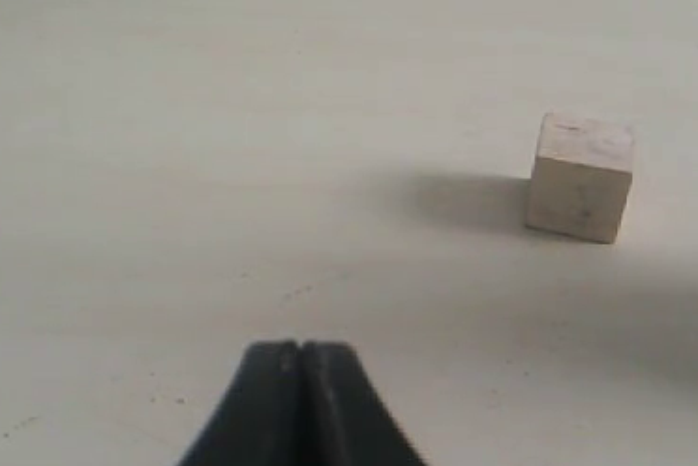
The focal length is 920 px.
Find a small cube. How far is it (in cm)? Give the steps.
Location: (578, 188)
Opposite edges: (571, 235), (592, 120)
Span in the image = √((592 − 571)² + (235 − 120)²) = 117 px
Physical span ≈ 5.2 cm
Distance = focal length × physical span / span in the image = 920 × 5.2 / 117 = 40.9 cm
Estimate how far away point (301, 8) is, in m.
0.595
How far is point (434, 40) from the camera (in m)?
0.563
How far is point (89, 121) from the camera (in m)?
0.483
